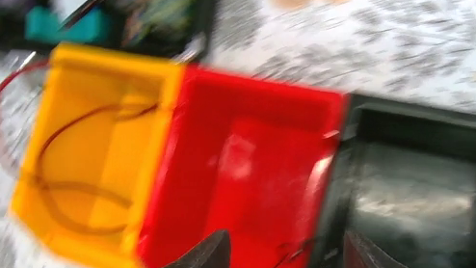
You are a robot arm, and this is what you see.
### For the yellow bin near (103, 119) to come early in a sideways sweep across the picture, which side should the sweep start on, left or right?
left

### Does a rightward nudge carry the yellow bin near (103, 119) toward the centre or away from the centre of the image?
toward the centre

